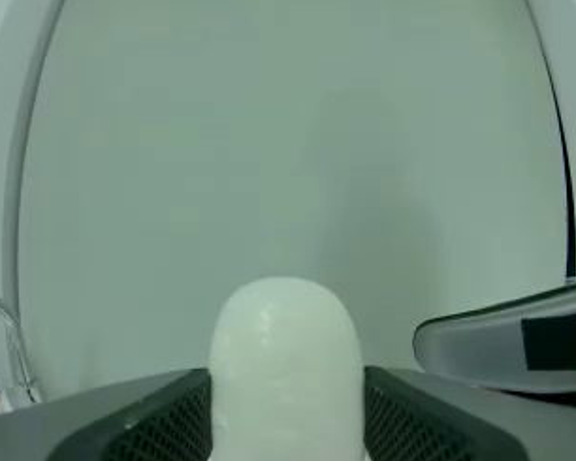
Q1. Find out if the point at (128, 360) is farther than 100 centimetres from the camera
Return a boolean.
A1. false

Q2. what is distance between the point at (128, 360) and the point at (467, 264)
Give it in centimetres. No need to be exact.
A2. approx 89 centimetres

Q3. how far is it the point at (253, 177) to the point at (59, 119)
Give it in centimetres. No need to be exact.
A3. Looks like 56 centimetres.

Q4. what is distance of the point at (59, 119) to the camera
Give it in centimetres. No need to be exact.
A4. The camera is 61 centimetres from the point at (59, 119).

Q5. Looking at this photo, what's the depth of the point at (253, 177) (centimetres)? No need to be exact.
A5. About 64 centimetres from the camera.

